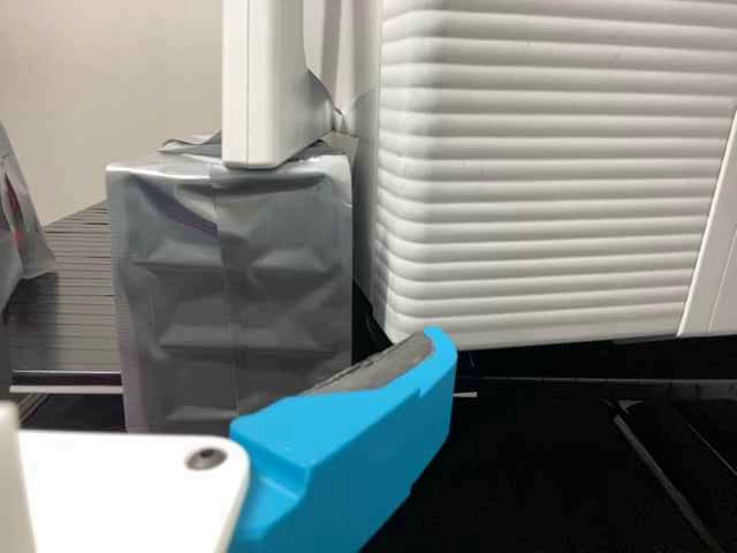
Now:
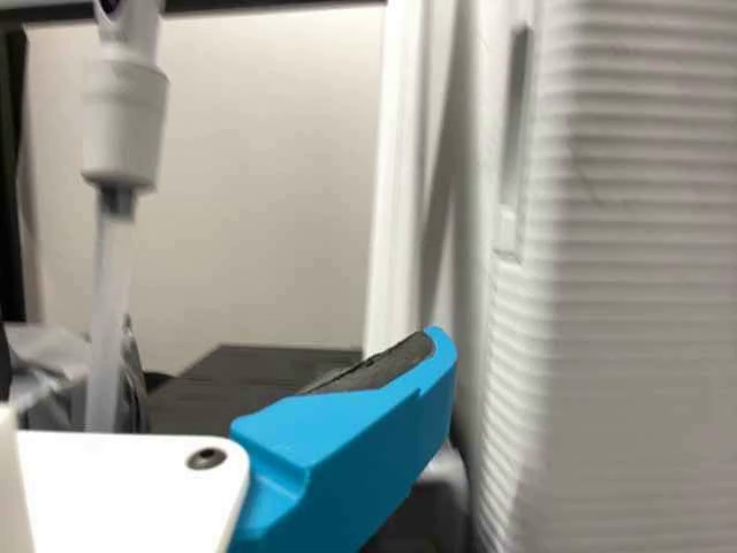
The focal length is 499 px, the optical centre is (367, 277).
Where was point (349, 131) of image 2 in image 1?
out of view
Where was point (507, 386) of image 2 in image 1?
[389, 58]
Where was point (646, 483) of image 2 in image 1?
[534, 155]
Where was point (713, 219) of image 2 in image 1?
out of view
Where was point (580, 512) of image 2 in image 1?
[462, 190]
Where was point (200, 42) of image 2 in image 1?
out of view
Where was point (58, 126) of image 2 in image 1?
out of view
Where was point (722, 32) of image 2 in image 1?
out of view
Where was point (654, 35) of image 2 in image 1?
out of view
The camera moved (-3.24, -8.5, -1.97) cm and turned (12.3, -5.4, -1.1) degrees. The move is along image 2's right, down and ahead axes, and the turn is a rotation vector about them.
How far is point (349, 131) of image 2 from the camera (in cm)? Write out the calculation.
In image 1: out of view, so can't triangulate
Depth ≈ 89.0 cm
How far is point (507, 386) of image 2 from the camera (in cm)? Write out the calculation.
In image 1: (389, 58)
Lens distortion: small
Without the rotation = (389, 58) rotated by (-12.3, 5.4, 1.1) degrees = (437, 176)
Disparity in y = 176 − 386 = -210 px
Pixels from centre = 176 − 277 = -101 px
Depth = (focal length × move down − pixels from centre × move ahead) / disparity = (499 × (-8.5) − (-101) × (-1.97)) / (-210) = (-4241.5 − 198.97) / (-210) = -4440.47 / (-210) = 21.1 cm
